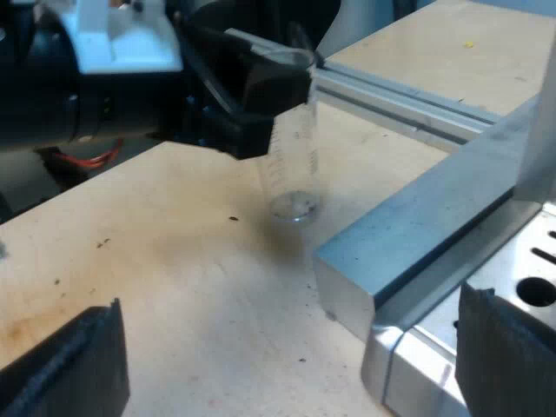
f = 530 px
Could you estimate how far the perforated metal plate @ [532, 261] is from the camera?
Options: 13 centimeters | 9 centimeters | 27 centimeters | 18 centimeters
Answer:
27 centimeters
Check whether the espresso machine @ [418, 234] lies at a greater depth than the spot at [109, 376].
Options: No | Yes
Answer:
Yes
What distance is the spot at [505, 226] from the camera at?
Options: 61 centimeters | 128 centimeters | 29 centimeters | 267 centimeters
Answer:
29 centimeters
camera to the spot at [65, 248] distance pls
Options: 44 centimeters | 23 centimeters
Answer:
44 centimeters
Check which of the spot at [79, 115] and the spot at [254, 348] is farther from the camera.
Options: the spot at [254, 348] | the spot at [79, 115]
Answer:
the spot at [254, 348]
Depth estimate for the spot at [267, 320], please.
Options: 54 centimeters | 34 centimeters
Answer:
34 centimeters
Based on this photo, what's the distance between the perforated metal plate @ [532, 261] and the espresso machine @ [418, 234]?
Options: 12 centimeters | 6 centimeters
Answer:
6 centimeters
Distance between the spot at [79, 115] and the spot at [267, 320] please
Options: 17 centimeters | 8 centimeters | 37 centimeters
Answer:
17 centimeters
